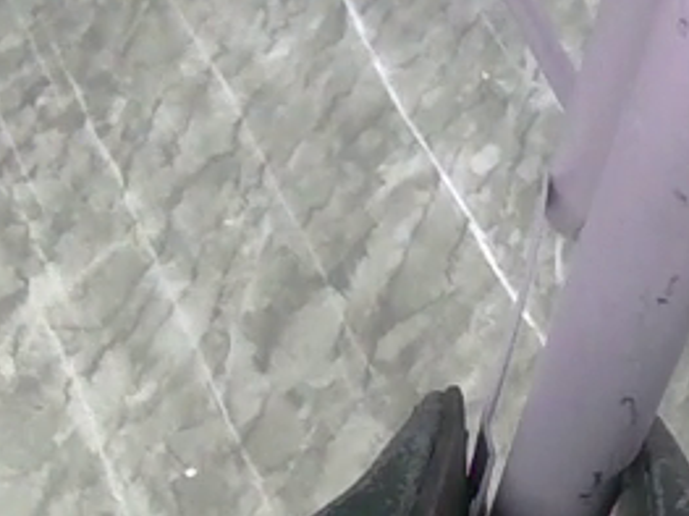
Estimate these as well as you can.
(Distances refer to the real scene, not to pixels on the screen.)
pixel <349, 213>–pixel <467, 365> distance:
5.1 cm
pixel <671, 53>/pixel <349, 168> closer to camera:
Pixel <671, 53>
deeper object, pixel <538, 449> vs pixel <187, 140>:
Pixel <187, 140>
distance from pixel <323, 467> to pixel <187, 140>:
9.3 cm
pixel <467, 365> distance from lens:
28.5 cm
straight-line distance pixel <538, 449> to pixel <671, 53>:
4.3 cm
